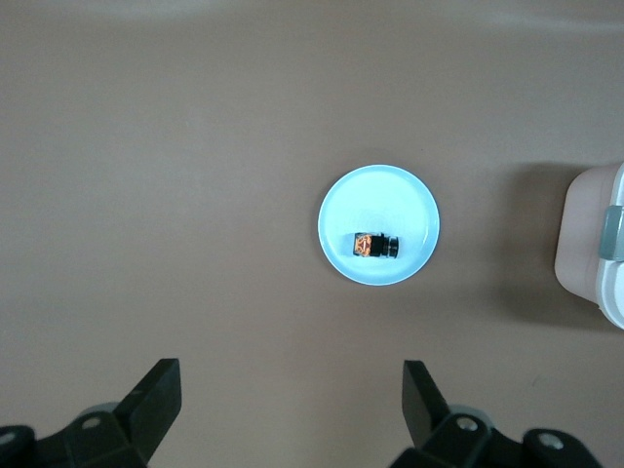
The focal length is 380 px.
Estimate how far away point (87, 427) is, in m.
0.10
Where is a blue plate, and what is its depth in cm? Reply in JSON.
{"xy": [375, 199], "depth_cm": 59.0}
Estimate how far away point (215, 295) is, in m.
0.61
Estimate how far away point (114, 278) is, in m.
0.61
